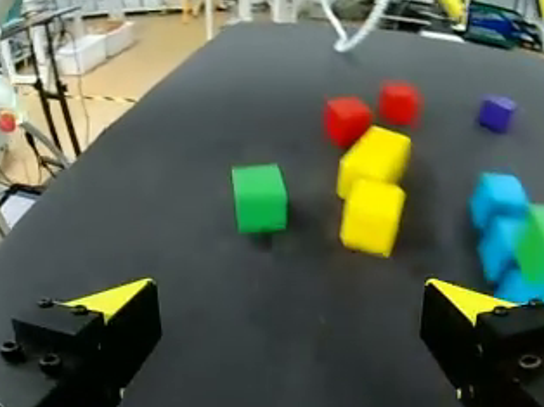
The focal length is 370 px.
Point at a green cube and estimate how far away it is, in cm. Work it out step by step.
Pixel: (260, 186)
Edge pixels: (257, 167), (263, 231)
Apparent span = sqrt((263 - 257)^2 + (231 - 167)^2) = 64 px
True span: about 4.0 cm
Depth = focal length * true span / apparent span = 370 * 4.0 / 64 = 23.1 cm
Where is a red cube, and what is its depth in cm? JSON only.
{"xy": [349, 116], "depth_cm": 30.4}
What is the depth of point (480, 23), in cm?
353.7
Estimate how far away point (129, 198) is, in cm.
24.8
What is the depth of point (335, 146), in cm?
31.5
